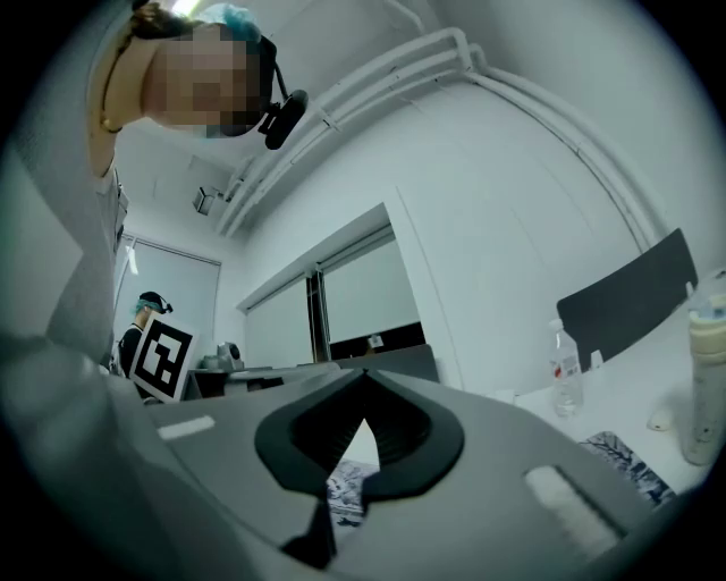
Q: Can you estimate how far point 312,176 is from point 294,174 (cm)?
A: approximately 42.7 cm
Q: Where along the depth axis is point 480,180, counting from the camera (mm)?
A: approximately 638 mm
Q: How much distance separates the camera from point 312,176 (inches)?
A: approximately 58.0 in
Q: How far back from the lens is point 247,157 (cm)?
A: approximately 139.2 cm
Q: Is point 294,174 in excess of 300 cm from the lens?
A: no
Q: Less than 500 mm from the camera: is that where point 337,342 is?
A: no
